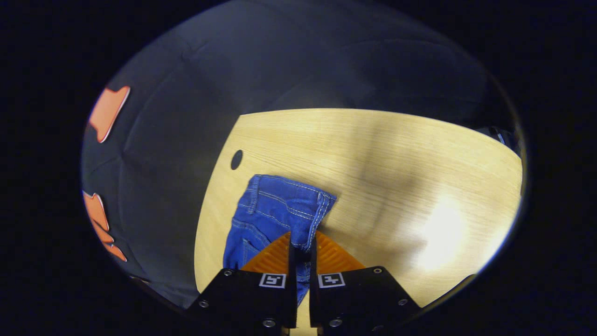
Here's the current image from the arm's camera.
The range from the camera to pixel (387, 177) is 14.7 cm.
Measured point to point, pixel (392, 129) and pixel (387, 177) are 7.2 cm apart.
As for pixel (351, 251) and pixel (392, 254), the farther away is pixel (351, 251).
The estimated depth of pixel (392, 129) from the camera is 16.0 cm.
